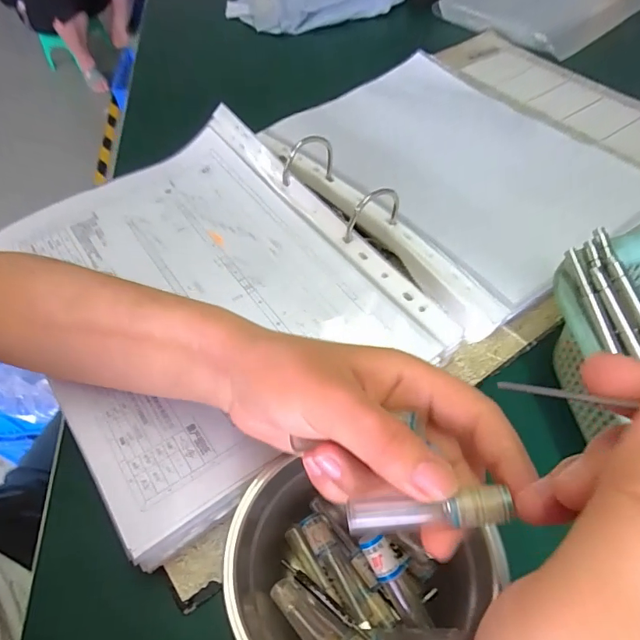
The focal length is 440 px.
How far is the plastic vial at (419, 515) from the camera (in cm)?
15.9
